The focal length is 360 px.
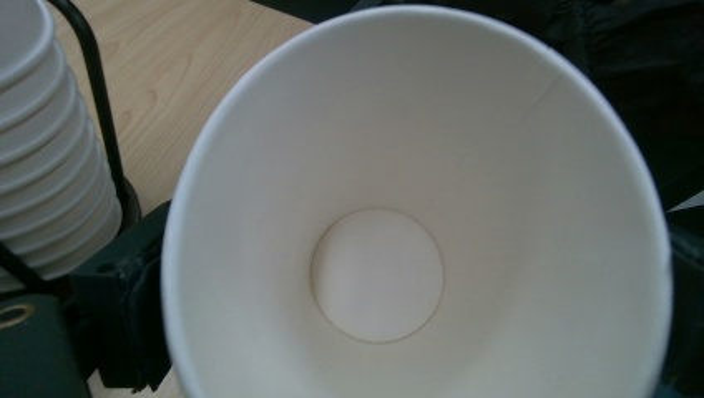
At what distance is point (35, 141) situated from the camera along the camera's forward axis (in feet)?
0.452

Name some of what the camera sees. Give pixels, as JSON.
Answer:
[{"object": "white paper cup", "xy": [415, 232]}]

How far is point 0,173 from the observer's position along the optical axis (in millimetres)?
133

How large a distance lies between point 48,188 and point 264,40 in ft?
1.000

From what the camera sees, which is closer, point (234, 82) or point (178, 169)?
point (178, 169)

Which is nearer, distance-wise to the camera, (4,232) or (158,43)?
(4,232)

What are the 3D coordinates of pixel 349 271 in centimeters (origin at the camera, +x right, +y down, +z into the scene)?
(-0.1, 2.9, 14.8)

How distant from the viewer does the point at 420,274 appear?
5.59 inches

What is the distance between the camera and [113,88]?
297 millimetres

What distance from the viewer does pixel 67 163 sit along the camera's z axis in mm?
157

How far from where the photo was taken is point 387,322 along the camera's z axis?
14.0 centimetres

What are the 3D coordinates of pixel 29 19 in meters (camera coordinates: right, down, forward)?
(-0.112, -0.063, 0.124)

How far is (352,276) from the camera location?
148 millimetres

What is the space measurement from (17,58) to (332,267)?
132 millimetres

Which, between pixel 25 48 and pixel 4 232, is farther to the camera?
pixel 4 232

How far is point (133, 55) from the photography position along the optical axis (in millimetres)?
329

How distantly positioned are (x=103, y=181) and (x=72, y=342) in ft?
0.536

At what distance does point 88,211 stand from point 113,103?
0.149 m
